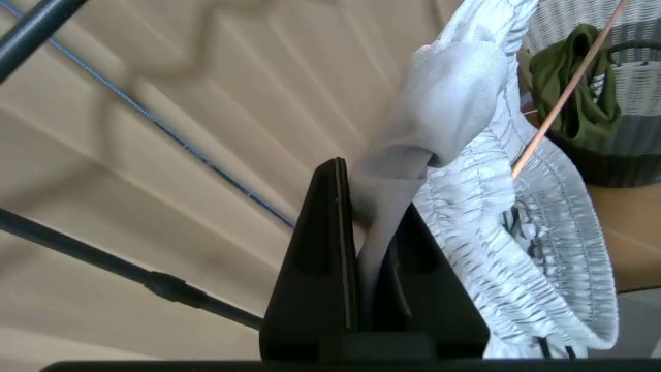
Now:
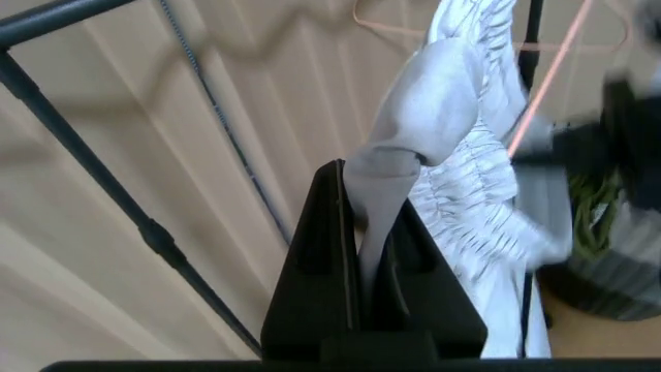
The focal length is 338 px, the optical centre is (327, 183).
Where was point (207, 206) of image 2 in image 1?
[211, 233]
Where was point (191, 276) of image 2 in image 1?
[218, 309]
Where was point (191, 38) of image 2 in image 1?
[115, 79]
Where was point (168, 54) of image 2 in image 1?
[99, 103]
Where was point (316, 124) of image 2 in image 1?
[281, 112]
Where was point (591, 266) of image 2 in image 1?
[610, 142]
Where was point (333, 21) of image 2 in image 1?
[252, 4]
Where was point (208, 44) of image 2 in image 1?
[135, 79]
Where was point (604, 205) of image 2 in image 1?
[602, 76]
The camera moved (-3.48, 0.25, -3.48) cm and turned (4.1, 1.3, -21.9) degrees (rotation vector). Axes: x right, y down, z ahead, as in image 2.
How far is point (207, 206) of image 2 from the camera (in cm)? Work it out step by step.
Match in image 1: (211, 233)
Lens distortion: small
Without the rotation = (211, 233) rotated by (-4.1, -1.3, 21.9) degrees = (186, 209)
Disparity in x = 186 − 207 = -21 px
Pixels from centre = 186 − 327 = -141 px
Depth = (focal length × move right − pixels from centre × move ahead) ÷ disparity = (338 × (-3.48) − (-141) × (-3.48)) ÷ (-21) = (-1176.24 − 490.68) ÷ (-21) = -1666.92 ÷ (-21) = 79.4 cm
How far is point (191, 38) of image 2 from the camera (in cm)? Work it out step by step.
Match in image 1: (115, 79)
Lens distortion: small
Without the rotation = (115, 79) rotated by (-4.1, -1.3, 21.9) degrees = (159, 32)
Disparity in x = 159 − 191 = -32 px
Pixels from centre = 159 − 327 = -168 px
Depth = (focal length × move right − pixels from centre × move ahead) ÷ disparity = (338 × (-3.48) − (-168) × (-3.48)) ÷ (-32) = (-1176.24 − 584.64) ÷ (-32) = -1760.88 ÷ (-32) = 55.0 cm
